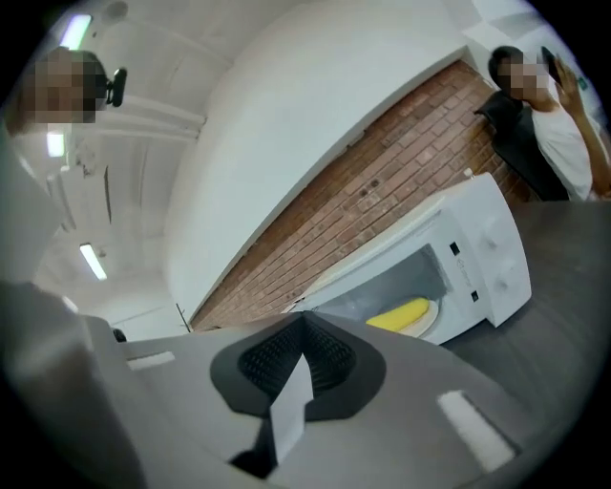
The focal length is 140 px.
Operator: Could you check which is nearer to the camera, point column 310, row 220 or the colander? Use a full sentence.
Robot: I can't find the colander in this picture.
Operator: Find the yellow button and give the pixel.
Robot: The camera can't see the yellow button from here.
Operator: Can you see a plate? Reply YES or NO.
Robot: YES.
